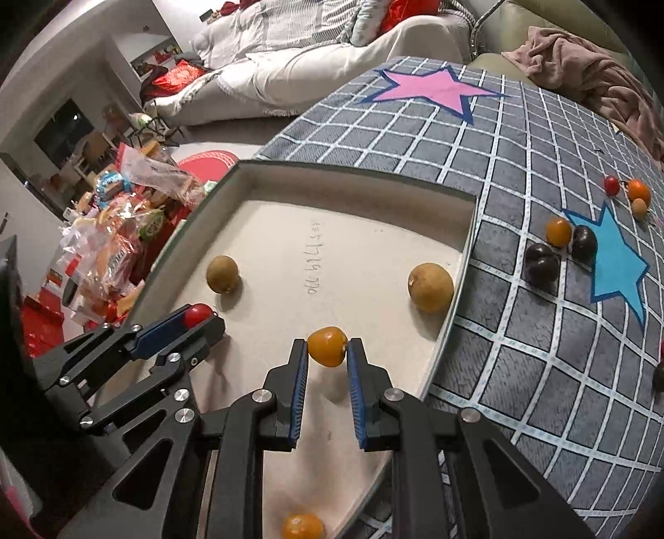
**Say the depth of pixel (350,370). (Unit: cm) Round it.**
10

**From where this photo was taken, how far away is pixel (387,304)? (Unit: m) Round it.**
0.15

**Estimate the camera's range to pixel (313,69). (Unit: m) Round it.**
0.78

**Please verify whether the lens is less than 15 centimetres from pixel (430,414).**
yes

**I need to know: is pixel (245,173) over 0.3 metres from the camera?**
no

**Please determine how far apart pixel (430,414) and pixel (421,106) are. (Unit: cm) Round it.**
33

